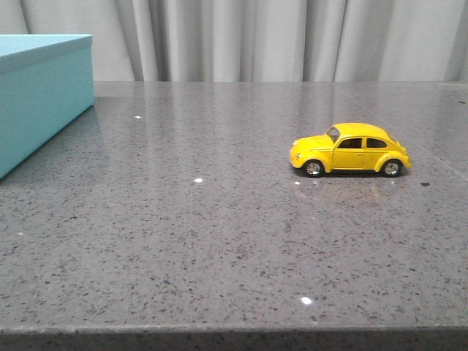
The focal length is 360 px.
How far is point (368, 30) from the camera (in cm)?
73.6
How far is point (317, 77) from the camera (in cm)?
75.3
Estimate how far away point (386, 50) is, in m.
0.79
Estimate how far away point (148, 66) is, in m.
0.75
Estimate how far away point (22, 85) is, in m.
0.35
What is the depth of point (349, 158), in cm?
31.4
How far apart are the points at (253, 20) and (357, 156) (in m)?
0.57
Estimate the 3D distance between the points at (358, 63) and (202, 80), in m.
0.35
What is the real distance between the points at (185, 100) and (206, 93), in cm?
10.2
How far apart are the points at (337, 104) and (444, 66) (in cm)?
23.1
